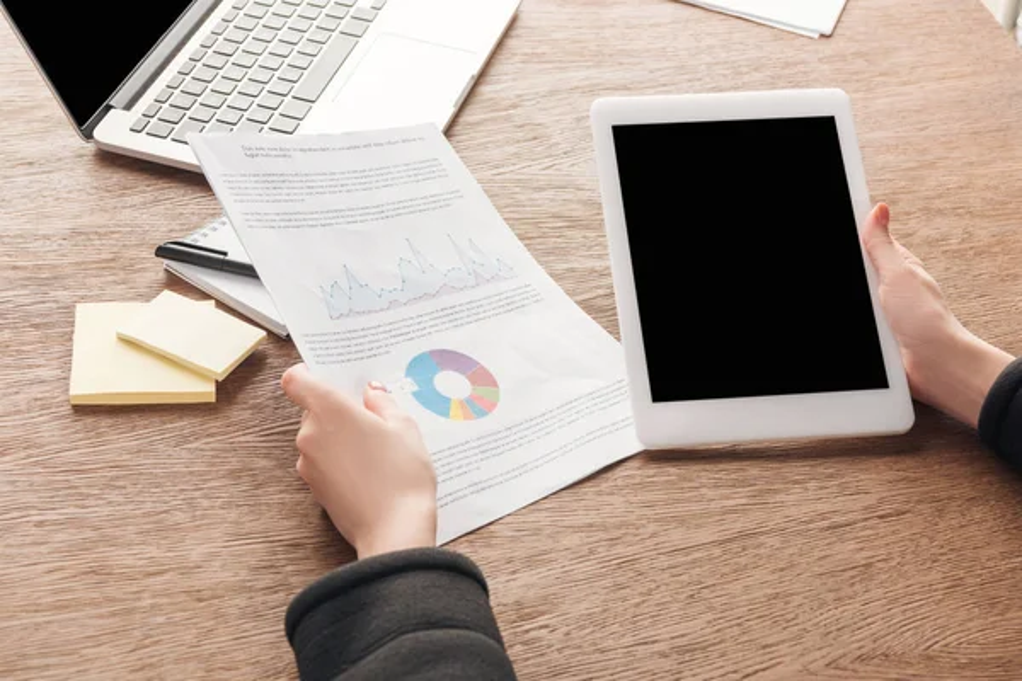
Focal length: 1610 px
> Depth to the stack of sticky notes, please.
99.3 centimetres.
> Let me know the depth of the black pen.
104.4 centimetres.
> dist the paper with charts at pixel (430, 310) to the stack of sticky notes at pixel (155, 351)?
17.3 centimetres.
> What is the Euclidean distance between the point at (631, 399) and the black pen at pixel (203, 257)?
29.2 centimetres.
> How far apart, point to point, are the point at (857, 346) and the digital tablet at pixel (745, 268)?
8.6 centimetres.
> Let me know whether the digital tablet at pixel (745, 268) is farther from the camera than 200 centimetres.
No.
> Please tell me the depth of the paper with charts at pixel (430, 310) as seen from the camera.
103.0 centimetres.
